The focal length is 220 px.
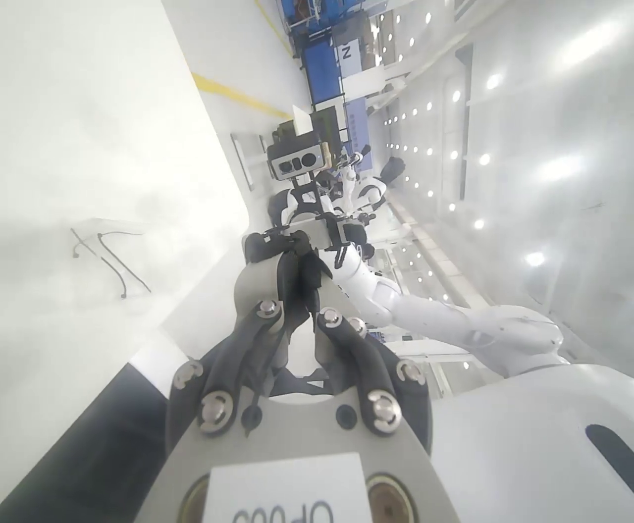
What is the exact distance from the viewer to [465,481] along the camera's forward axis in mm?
241

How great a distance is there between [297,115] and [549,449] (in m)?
2.066

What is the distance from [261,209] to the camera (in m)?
2.182

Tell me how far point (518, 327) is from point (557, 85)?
514.6 centimetres

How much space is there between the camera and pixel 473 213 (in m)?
5.110

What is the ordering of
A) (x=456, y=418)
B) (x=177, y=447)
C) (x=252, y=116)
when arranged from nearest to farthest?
1. (x=177, y=447)
2. (x=456, y=418)
3. (x=252, y=116)

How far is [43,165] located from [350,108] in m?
6.563

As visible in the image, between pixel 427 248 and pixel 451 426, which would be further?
pixel 427 248

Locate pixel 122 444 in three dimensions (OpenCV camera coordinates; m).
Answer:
(-0.437, 0.441, 0.528)

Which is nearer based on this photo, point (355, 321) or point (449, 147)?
point (355, 321)

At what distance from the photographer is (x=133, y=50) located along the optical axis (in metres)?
0.353

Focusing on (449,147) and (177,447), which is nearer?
(177,447)

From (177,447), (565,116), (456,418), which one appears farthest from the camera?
(565,116)

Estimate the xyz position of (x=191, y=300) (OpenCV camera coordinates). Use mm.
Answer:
(-637, 230, 1245)

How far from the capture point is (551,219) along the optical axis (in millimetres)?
3632

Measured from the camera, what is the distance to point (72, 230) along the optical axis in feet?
0.797

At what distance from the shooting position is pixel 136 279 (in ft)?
0.988

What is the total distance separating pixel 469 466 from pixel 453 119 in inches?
272.41

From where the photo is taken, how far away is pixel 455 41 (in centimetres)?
453.4

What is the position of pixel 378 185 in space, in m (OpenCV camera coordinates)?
(0.683, -0.686, 2.057)

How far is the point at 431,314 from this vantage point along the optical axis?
1.610ft

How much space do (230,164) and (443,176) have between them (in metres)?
6.062

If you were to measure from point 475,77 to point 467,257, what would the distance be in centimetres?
382.5
